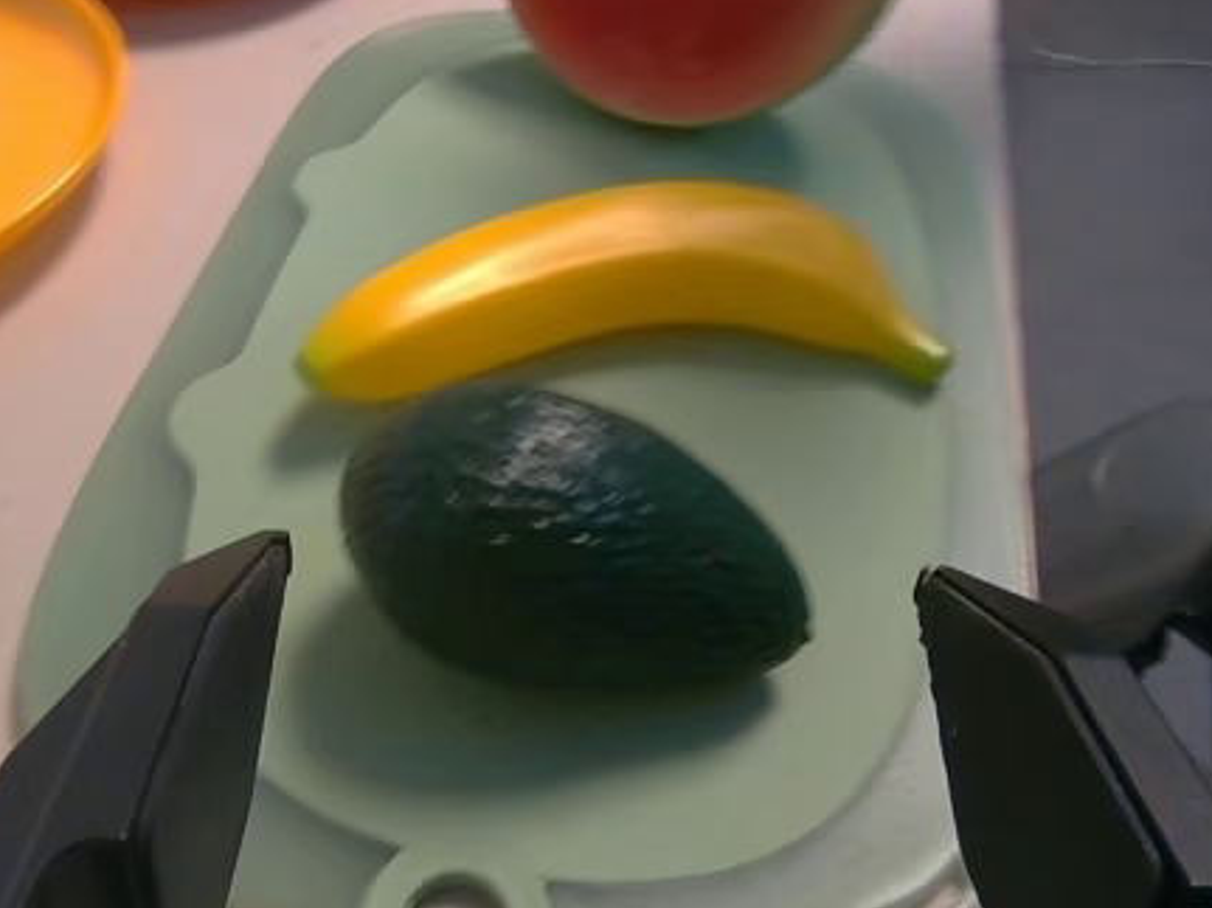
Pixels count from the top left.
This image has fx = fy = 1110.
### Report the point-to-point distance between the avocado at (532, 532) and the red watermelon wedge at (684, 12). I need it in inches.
7.6 inches.

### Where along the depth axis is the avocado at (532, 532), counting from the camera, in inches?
7.5 inches.

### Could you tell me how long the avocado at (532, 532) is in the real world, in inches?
3.2 inches.

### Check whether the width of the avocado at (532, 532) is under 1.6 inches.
Nope.

